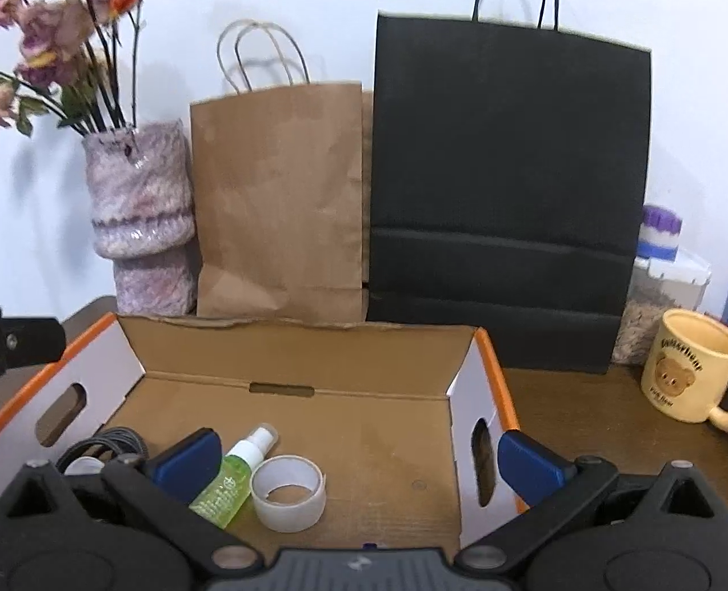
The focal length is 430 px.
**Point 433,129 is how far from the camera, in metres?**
Roughly 0.342 metres.

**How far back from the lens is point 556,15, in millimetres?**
Its depth is about 358 millimetres.

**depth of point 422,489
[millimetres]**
I'd say 261 millimetres.

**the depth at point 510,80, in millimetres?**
Point 510,80 sits about 314 millimetres away.

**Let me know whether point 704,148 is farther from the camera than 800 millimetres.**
nope

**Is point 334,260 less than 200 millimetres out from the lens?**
nope

